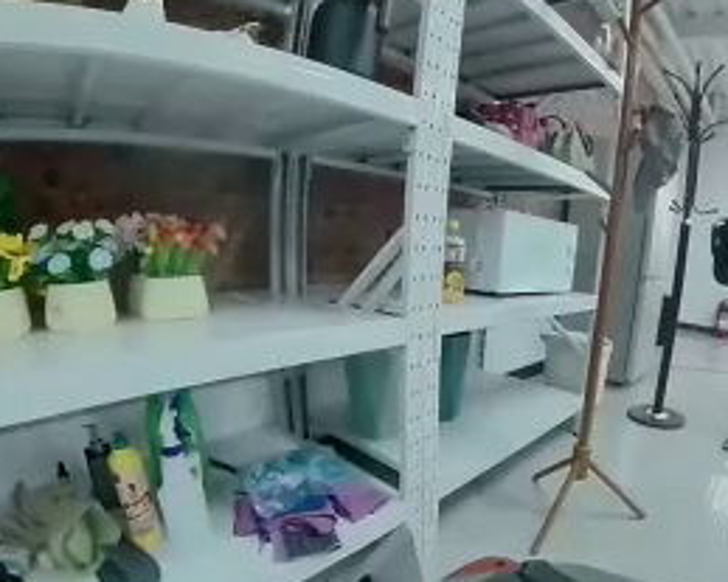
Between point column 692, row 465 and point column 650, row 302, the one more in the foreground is point column 692, row 465.
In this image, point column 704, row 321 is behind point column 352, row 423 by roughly 2.48m.
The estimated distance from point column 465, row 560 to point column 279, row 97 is 1.08m.
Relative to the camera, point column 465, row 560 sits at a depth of 0.90m.
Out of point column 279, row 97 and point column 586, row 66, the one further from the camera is point column 586, row 66.
